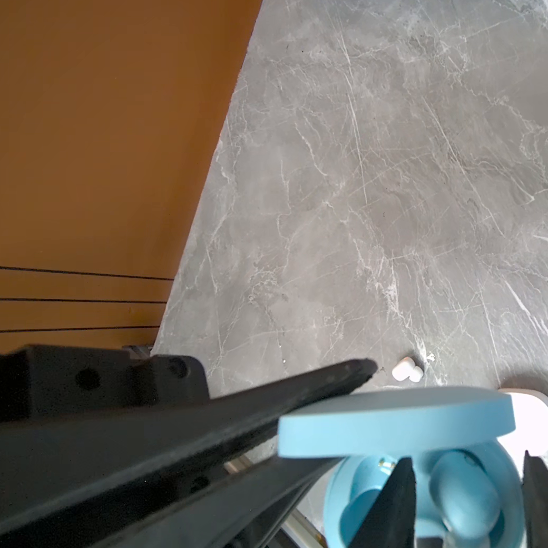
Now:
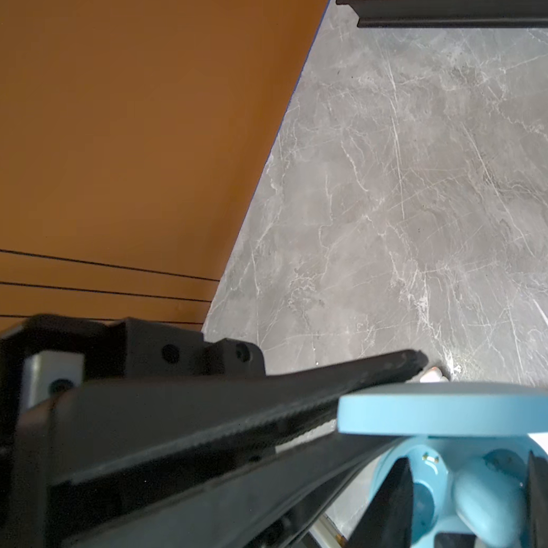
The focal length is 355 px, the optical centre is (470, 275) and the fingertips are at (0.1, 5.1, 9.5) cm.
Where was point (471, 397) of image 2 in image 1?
[420, 408]
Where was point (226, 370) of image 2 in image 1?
[156, 390]
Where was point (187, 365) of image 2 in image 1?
[110, 389]
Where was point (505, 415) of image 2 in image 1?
[457, 424]
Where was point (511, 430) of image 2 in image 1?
[465, 439]
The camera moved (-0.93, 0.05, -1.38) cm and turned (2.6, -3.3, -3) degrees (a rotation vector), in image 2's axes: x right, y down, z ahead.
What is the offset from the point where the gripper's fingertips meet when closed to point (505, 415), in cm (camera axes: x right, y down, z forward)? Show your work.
Match in image 1: (457, 424)
Lens distortion: small
With the camera's turn undone = (457, 424) rotated by (-2.6, 3.3, 3) degrees = (469, 443)
Disparity in x = 469 - 505 = -36 px
Pixels from centre = 469 - 470 = -1 px
Depth = (focal length * move right - pixels from centre * move ahead) / disparity = (355 * (-0.93) - (-1) * (-1.38)) / (-36) = (-330.15 - 1.38) / (-36) = -331.53 / (-36) = 9.2 cm
Right of the camera: about 0.9 cm
Down from the camera: about 3.4 cm
From the fingertips = (right, down, depth) - fingertips = (0.9, 3.4, 9.2) - (0.1, 5.1, 9.5) = (0.8, -1.7, -0.3) cm
Would the fingertips close on that exact spot? maybe
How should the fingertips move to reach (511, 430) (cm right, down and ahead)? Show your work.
Match in image 1: (465, 439)
Lens distortion: small
With the camera's turn undone = (465, 439) rotated by (-2.6, 3.3, 3) degrees = (476, 459)
Disparity in x = 476 - 511 = -35 px
Pixels from centre = 476 - 470 = 6 px
Depth = (focal length * move right - pixels from centre * move ahead) / disparity = (355 * (-0.93) - 6 * (-1.38)) / (-35) = (-330.15 - (-8.28)) / (-35) = -321.87 / (-35) = 9.2 cm
Right of the camera: about 1.1 cm
Down from the camera: about 3.8 cm
From the fingertips = (right, down, depth) - fingertips = (1.1, 3.8, 9.2) - (0.1, 5.1, 9.5) = (1.0, -1.3, -0.3) cm
Would the fingertips close on that exact spot? maybe
